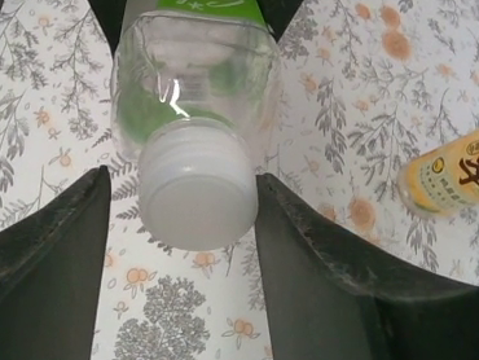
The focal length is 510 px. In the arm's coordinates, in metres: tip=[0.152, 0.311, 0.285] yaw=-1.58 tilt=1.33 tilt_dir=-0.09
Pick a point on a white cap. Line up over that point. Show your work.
White cap: pixel (197, 191)
Where the gripper would land: (180, 183)
Offset right in the picture ≈ -0.001 m
Offset up in the picture ≈ -0.007 m
Picture right, in the arm's axes = (cos(yaw), sin(yaw)) = (cos(-1.58), sin(-1.58)) = (-0.009, -1.000)
Picture up, in the arm's axes = (-sin(yaw), cos(yaw)) = (1.000, -0.009)
Move = offset right * picture right + offset up * picture up = -0.001 * (-0.009, -1.000) + (-0.007) * (1.000, -0.009) = (-0.007, 0.001) m
Goal = tip + move = (0.152, 0.311) + (-0.007, 0.001) = (0.145, 0.312) m
Distance to move = sqrt((-0.007)^2 + 0.001^2) = 0.007 m
Lined up to begin with (within 0.02 m)? 0.007 < 0.02, so yes
